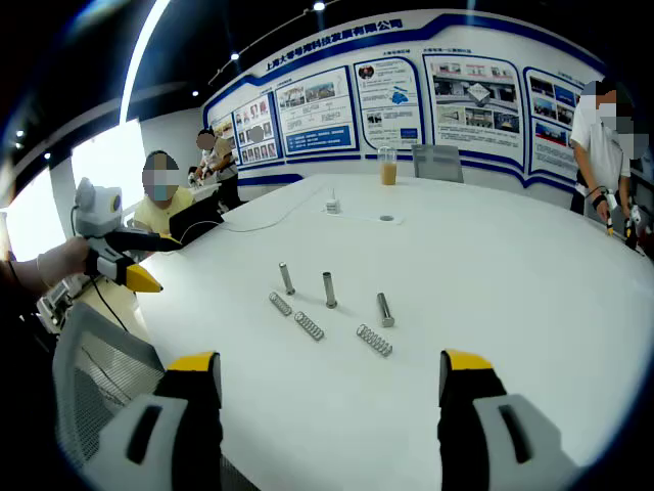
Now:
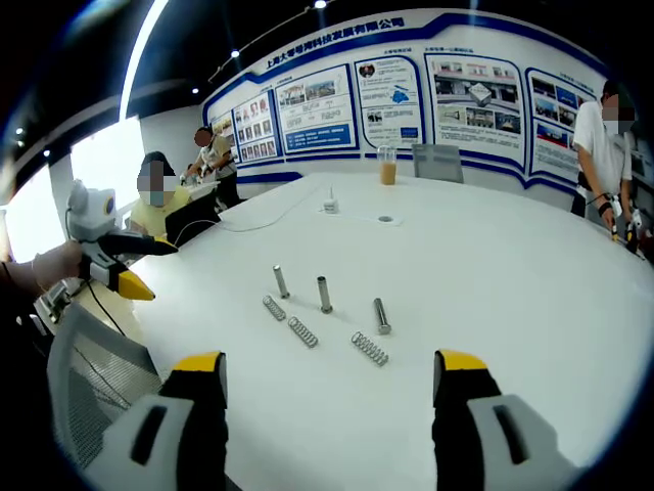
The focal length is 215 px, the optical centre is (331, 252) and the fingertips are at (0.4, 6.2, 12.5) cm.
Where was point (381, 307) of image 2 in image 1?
[384, 301]
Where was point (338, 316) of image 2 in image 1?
[343, 310]
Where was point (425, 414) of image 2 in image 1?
[430, 414]
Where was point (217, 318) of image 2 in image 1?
[219, 317]
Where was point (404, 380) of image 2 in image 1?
[407, 369]
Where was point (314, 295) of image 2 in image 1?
[319, 290]
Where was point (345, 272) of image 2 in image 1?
[349, 269]
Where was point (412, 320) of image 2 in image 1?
[414, 313]
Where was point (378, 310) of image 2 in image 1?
[382, 304]
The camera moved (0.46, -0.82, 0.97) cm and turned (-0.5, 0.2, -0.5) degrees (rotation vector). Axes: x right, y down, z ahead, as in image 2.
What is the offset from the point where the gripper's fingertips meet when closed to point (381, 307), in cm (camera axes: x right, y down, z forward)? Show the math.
Match in image 1: (384, 301)
Lens distortion: small
Corrected for the turn = (384, 301) rotated by (0.5, -0.2, 0.5) degrees = (383, 299)
Shift in y = 299 − 307 = -8 px, too small to triangulate
Estimated depth ≈ 28.3 cm
Right of the camera ≈ 6.9 cm
Down from the camera ≈ 7.4 cm
From the fingertips = (right, down, depth) − fingertips = (6.9, 7.4, 28.3) − (0.4, 6.2, 12.5) = (6.5, 1.2, 15.8) cm
Between the fingers? no
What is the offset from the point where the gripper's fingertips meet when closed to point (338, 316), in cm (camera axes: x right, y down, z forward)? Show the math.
Match in image 1: (343, 310)
Lens distortion: small
Corrected for the turn = (343, 310) rotated by (0.5, -0.2, 0.5) degrees = (342, 308)
Shift in y = 308 − 316 = -8 px, too small to triangulate
Estimated depth ≈ 29.3 cm
Right of the camera ≈ 1.1 cm
Down from the camera ≈ 8.9 cm
From the fingertips = (right, down, depth) − fingertips = (1.1, 8.9, 29.3) − (0.4, 6.2, 12.5) = (0.7, 2.7, 16.8) cm
Between the fingers? no
